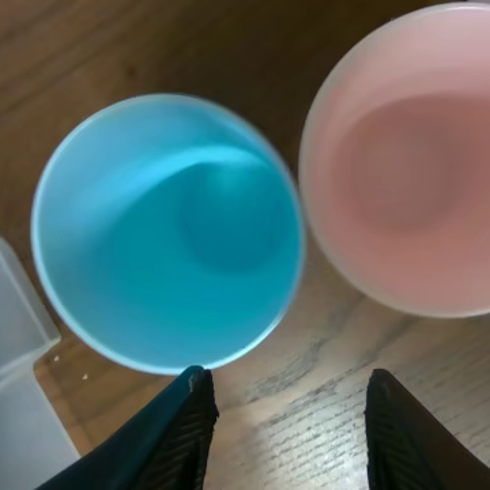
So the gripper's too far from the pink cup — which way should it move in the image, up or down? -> up
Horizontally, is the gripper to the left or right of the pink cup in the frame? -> left
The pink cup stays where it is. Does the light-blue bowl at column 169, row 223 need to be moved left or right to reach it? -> right
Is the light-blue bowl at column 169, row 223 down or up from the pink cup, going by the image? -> down
